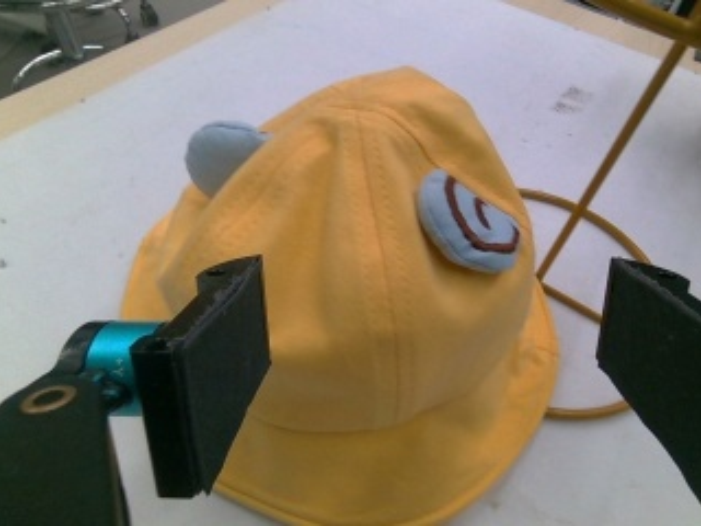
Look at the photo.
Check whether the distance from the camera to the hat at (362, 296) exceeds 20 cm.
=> No
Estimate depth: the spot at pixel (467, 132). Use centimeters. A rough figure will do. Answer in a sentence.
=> The depth is 18 cm.
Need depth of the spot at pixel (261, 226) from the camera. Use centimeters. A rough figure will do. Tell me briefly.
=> 16 cm.
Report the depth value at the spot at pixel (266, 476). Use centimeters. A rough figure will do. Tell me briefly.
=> 19 cm or so.
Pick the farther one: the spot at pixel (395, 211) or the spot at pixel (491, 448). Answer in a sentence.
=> The spot at pixel (491, 448) is further away.
